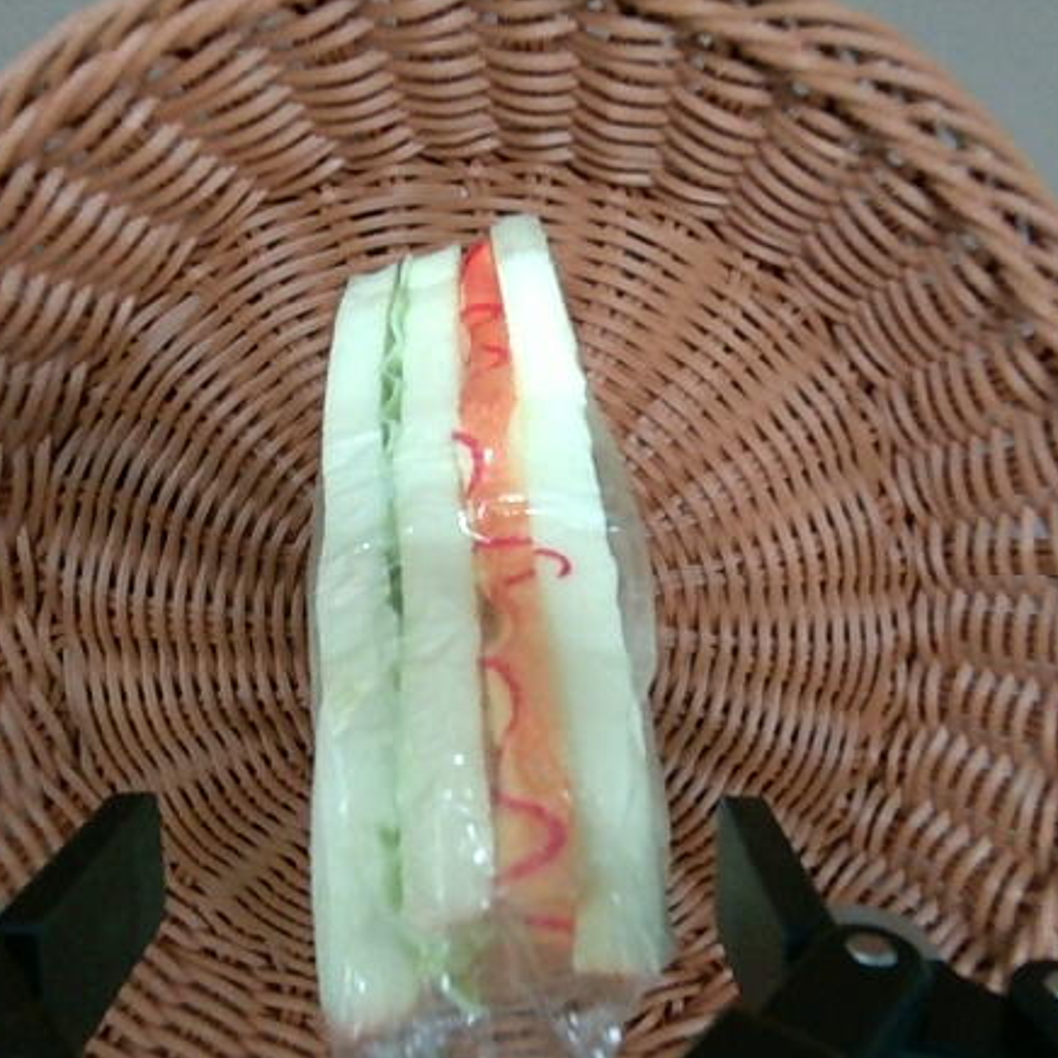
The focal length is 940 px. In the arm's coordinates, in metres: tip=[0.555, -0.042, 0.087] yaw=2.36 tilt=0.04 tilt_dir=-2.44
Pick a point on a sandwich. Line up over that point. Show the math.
Sandwich: pixel (481, 646)
Going straight down, the gripper lands at: (446, 811)
Gap right in the image: about 0.007 m
Gap up in the image: about 0.037 m
Image right, in the arm's axes = (cos(yaw), sin(yaw)) = (cos(2.36), sin(2.36)) = (-0.710, 0.704)
Image up, in the arm's axes = (-sin(yaw), cos(yaw)) = (-0.704, -0.710)
Move = gap right * image right + gap up * image up = 0.007 * (-0.710, 0.704) + 0.037 * (-0.704, -0.710) = (-0.031, -0.021) m
New position = tip + move = (0.555, -0.042) + (-0.031, -0.021) = (0.524, -0.063) m
Distance to move = sqrt((-0.031)^2 + (-0.021)^2) = 0.037 m
Lined up before the move (within 0.02 m)? 0.037 >= 0.02, so no
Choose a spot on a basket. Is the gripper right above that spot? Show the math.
Basket: pixel (899, 525)
Going straight down, the gripper lands at: (446, 811)
Gap right in the image: about 0.108 m
Gap up in the image: about 0.039 m
Image right, in the arm's axes = (cos(yaw), sin(yaw)) = (cos(2.36), sin(2.36)) = (-0.710, 0.704)
Image up, in the arm's axes = (-sin(yaw), cos(yaw)) = (-0.704, -0.710)
Move = gap right * image right + gap up * image up = 0.108 * (-0.710, 0.704) + 0.039 * (-0.704, -0.710) = (-0.104, 0.048) m
New position = tip + move = (0.555, -0.042) + (-0.104, 0.048) = (0.451, 0.006) m
Distance to move = sqrt((-0.104)^2 + 0.048^2) = 0.115 m
Lined up (within 0.02 m)? 0.115 >= 0.02, so no
